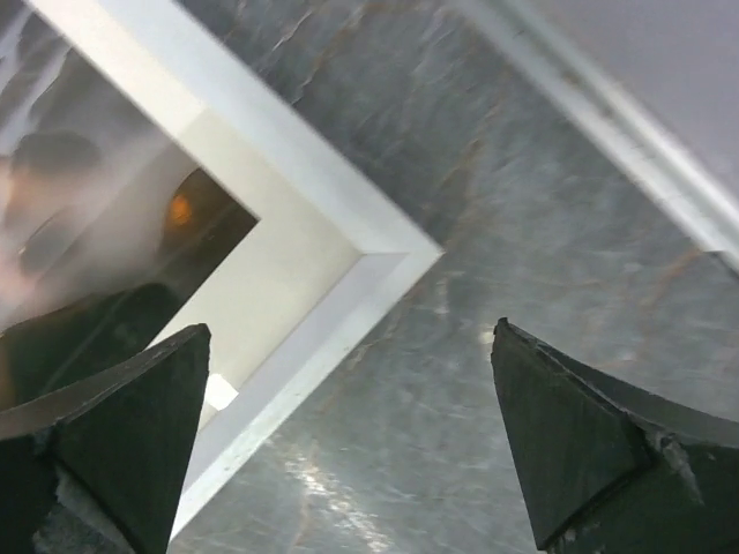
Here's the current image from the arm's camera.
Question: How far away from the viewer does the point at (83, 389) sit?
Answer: About 93 millimeters.

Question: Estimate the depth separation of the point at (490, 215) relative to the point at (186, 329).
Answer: About 89 millimeters.

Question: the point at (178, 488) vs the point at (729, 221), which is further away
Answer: The point at (729, 221).

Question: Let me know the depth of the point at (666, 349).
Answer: About 223 millimeters.

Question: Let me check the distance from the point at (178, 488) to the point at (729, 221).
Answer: About 237 millimeters.

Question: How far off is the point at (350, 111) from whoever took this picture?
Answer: About 227 millimeters.

